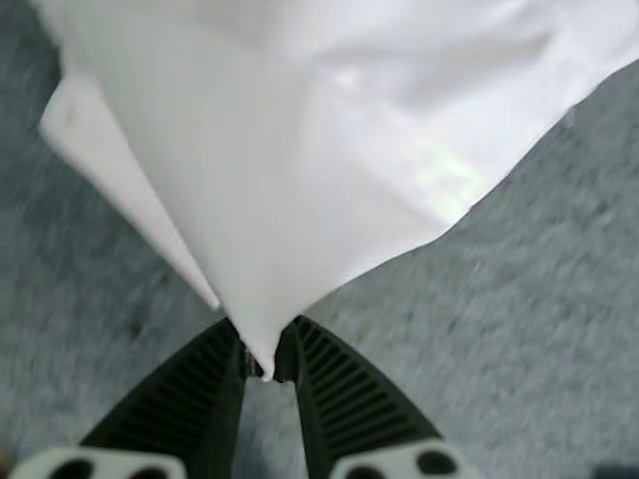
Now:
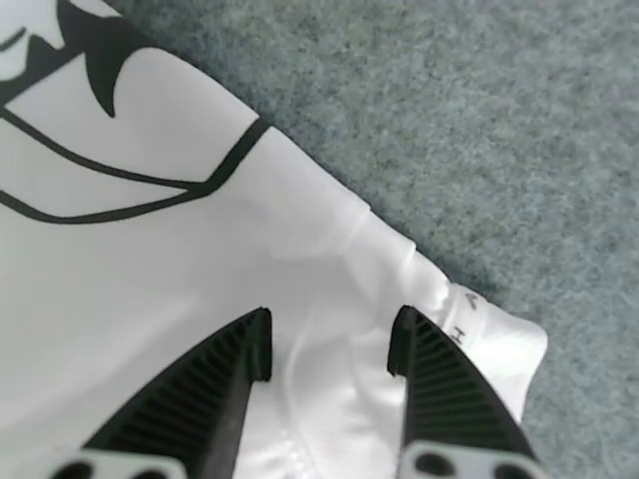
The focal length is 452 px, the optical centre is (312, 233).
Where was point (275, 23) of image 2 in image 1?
out of view
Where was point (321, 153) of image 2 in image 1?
out of view
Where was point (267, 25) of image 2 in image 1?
out of view
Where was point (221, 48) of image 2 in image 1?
out of view
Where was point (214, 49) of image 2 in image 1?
out of view
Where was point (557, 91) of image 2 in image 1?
out of view
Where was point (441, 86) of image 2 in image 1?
out of view
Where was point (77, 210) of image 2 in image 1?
out of view
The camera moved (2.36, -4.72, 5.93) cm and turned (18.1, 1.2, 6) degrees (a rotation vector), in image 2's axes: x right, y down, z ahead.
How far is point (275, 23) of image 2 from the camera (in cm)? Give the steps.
In image 1: out of view, so can't triangulate
Depth by eye ≈ 14.3 cm
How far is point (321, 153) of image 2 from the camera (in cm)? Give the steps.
In image 1: out of view, so can't triangulate
Depth by eye ≈ 14.3 cm
